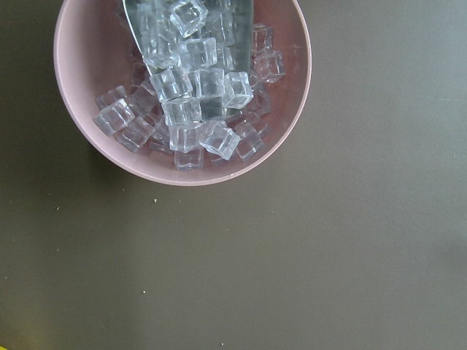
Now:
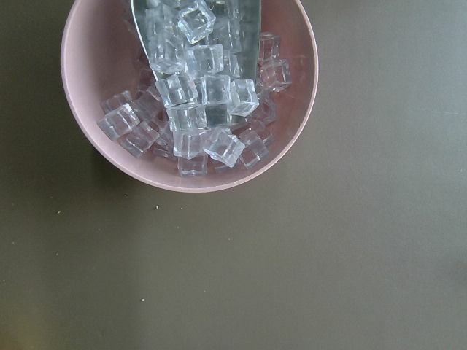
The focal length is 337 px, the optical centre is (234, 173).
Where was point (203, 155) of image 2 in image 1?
[200, 149]
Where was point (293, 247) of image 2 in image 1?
[291, 236]
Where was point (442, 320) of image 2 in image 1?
[437, 303]
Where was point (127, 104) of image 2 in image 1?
[122, 99]
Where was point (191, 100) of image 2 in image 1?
[186, 94]
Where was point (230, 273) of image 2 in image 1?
[230, 264]
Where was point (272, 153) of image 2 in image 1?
[267, 145]
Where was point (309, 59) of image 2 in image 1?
[302, 50]
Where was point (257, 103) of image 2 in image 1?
[251, 96]
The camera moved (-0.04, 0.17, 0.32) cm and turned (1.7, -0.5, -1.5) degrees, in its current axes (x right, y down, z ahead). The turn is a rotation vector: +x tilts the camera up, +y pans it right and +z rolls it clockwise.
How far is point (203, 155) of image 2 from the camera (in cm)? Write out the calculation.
Match in image 1: (200, 149)
Lens distortion: small
Corrected for the turn = (200, 149) rotated by (-1.7, 0.5, 1.5) degrees = (204, 158)
Shift in y = 158 - 155 = 3 px, too small to triangulate
Depth by eye ≈ 30.0 cm
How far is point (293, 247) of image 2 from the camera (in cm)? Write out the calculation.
Match in image 1: (291, 236)
Lens distortion: small
Corrected for the turn = (291, 236) rotated by (-1.7, 0.5, 1.5) degrees = (293, 248)
Shift in y = 248 - 247 = 1 px, too small to triangulate
Depth by eye ≈ 37.6 cm
